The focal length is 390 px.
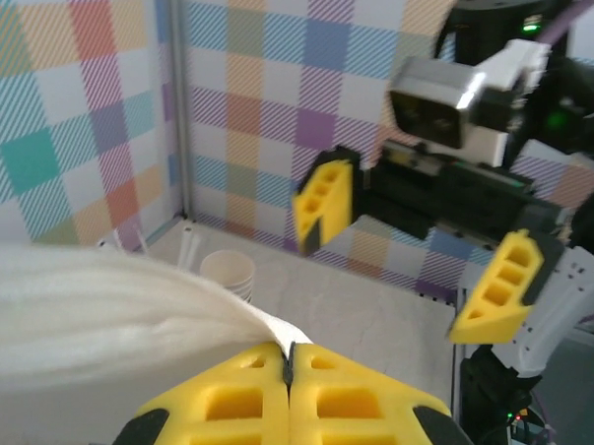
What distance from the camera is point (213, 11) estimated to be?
31.44 inches

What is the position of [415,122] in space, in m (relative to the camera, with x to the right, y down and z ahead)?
(0.064, -0.054, 0.210)

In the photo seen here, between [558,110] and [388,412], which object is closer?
[388,412]

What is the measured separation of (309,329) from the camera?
0.766 meters

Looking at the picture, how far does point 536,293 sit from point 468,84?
105 millimetres

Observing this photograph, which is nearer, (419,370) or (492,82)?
(492,82)

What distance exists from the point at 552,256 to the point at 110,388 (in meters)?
0.204

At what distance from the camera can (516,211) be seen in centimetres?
21.9

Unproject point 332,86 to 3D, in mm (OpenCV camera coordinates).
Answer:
(73, -280, 794)

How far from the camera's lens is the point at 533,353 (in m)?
0.536

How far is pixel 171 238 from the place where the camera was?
0.965 m

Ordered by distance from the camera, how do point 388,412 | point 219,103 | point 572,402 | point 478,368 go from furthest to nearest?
point 219,103, point 572,402, point 478,368, point 388,412

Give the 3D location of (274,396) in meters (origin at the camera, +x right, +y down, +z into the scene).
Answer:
(-0.004, 0.030, 0.066)

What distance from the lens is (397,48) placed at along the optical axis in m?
0.718

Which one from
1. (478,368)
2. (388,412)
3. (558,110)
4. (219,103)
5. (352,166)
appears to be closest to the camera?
(388,412)

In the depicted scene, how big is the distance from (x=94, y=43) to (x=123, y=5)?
0.335 ft

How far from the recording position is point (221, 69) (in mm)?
859

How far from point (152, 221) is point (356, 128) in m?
0.548

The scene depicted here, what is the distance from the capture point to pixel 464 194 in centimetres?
23.5

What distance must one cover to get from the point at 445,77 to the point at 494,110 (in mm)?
28

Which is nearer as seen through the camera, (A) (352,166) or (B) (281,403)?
(B) (281,403)

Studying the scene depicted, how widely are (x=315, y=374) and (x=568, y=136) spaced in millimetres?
294

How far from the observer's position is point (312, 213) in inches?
9.51
